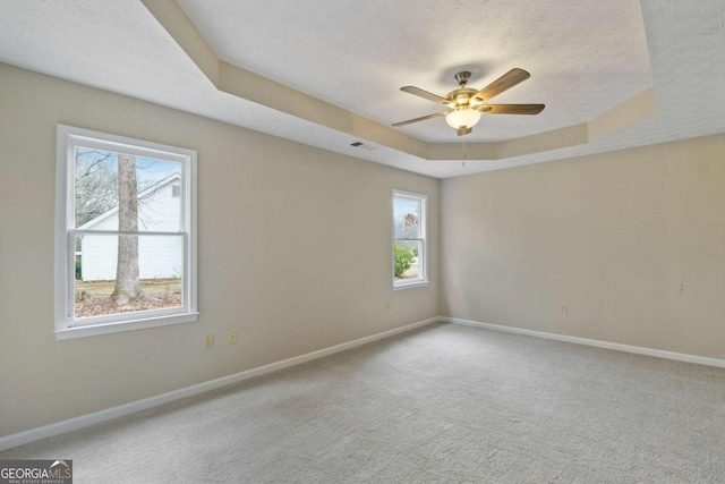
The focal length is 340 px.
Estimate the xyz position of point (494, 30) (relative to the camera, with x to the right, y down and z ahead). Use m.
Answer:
(0.85, -1.37, 2.20)

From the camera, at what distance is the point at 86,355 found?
2.48 metres

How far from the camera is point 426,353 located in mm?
4125

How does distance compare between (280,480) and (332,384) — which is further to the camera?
(332,384)

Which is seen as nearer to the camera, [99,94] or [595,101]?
[99,94]

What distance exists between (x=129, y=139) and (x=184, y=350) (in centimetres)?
179

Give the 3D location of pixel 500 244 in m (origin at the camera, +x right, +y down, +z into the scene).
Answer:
(2.12, 0.03, 5.24)

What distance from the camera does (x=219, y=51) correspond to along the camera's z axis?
245cm

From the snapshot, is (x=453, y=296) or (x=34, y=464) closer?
(x=34, y=464)

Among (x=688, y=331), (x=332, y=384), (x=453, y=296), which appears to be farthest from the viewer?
(x=453, y=296)

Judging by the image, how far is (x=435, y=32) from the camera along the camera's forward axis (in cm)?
222

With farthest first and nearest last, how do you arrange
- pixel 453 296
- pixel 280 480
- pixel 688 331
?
pixel 453 296 > pixel 688 331 > pixel 280 480

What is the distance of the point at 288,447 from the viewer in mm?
2197

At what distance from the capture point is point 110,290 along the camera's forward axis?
8.74 ft

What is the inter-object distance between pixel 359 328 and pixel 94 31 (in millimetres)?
3811

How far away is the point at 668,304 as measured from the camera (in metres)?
3.90

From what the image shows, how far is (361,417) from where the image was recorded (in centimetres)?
257

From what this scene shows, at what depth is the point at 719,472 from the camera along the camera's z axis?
194 centimetres

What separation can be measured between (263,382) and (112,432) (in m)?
1.18

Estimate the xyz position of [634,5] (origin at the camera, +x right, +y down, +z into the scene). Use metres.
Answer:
(1.56, -1.35, 1.94)

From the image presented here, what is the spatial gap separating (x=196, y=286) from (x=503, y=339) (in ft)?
12.9

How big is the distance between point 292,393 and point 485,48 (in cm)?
314

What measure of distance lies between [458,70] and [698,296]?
3675 mm
